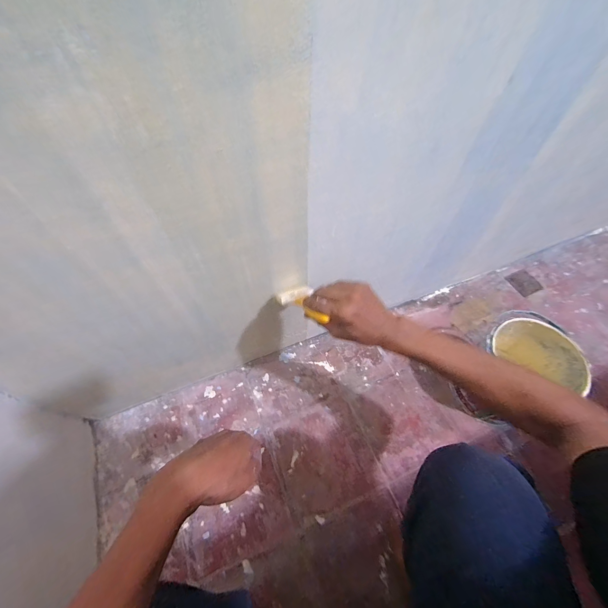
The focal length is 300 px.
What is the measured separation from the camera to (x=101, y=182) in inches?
11.13

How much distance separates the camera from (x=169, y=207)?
1.088 ft

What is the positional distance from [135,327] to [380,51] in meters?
0.466

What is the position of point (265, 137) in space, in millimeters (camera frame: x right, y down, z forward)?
(-40, -173, 307)

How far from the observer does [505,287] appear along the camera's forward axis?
2.819 feet

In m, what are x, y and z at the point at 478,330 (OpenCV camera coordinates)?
(0.472, 0.071, 0.799)

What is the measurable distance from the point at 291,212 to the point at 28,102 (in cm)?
26.7

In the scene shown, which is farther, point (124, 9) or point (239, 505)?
point (239, 505)

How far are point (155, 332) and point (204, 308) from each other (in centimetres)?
8.6

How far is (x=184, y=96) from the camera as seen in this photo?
257mm

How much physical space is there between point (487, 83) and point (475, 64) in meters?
0.040

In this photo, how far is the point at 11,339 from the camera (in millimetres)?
388

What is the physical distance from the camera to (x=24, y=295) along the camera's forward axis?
340mm

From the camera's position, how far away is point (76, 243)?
1.043 feet

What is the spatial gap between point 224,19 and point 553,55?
16.19 inches

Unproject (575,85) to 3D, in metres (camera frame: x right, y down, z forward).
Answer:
(0.390, -0.314, 0.425)

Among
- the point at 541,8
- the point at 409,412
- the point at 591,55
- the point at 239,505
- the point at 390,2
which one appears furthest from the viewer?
the point at 409,412

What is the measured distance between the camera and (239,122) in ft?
0.940

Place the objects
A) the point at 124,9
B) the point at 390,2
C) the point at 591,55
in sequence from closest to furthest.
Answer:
the point at 124,9
the point at 390,2
the point at 591,55

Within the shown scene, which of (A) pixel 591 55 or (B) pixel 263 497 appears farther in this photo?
(B) pixel 263 497

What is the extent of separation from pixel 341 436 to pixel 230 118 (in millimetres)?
615

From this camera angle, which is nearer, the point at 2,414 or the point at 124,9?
the point at 124,9

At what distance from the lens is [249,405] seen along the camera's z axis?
0.685 metres
